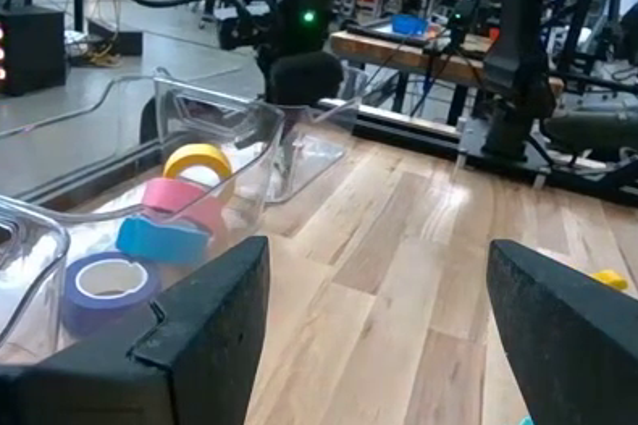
Q1. To push the purple tape roll at x=113, y=281 out of the shot without it ever being centred, should the camera turn right or left?
A1. right

Q2. Is the blue tape roll at x=172, y=243 neither right of the centre nor in the exact middle of the photo?
A2. yes

Q3. In normalised coordinates running from -1 at the right edge to +1 at the left edge, is the purple tape roll at x=113, y=281's horizontal coordinate positive or negative?
A3. positive

